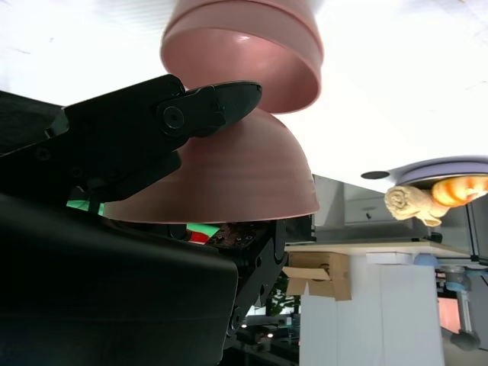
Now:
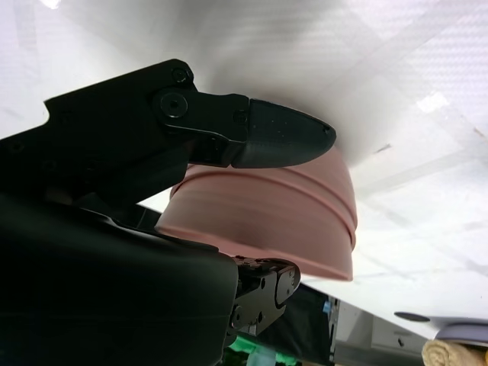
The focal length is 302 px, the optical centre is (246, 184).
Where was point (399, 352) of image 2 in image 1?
[368, 224]
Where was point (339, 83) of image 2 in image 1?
out of view
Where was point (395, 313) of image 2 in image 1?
[361, 175]
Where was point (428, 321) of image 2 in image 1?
[388, 175]
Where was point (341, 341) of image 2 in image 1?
[320, 227]
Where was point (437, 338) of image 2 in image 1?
[395, 185]
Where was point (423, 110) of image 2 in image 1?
out of view
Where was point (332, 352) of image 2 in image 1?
[313, 229]
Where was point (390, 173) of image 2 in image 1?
[343, 20]
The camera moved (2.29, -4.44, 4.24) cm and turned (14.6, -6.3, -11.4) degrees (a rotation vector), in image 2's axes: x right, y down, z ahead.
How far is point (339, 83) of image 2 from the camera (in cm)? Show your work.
In image 1: out of view, so can't triangulate
Depth by eye: about 17.4 cm
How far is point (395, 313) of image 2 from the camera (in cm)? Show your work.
In image 1: (361, 175)
Lens distortion: small
Without the rotation = (361, 175) rotated by (-14.6, 6.3, 11.4) degrees = (397, 283)
Shift in y = 283 - 313 = -30 px
Pixels from centre = 283 - 184 = 99 px
Depth = (focal length * move down - pixels from centre * move ahead) / shift = (302 * (-4.44) - 99 * 4.24) / (-30) = (-1340.88 - 419.76) / (-30) = -1760.64 / (-30) = 58.7 cm
